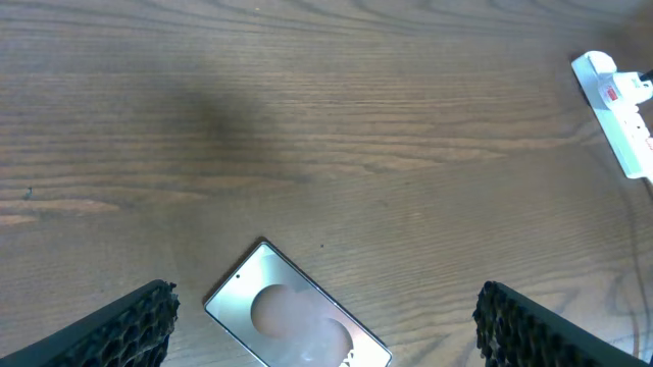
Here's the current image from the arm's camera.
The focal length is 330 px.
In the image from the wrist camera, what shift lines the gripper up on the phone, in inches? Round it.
left: 2 in and down: 6 in
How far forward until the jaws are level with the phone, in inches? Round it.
6 in
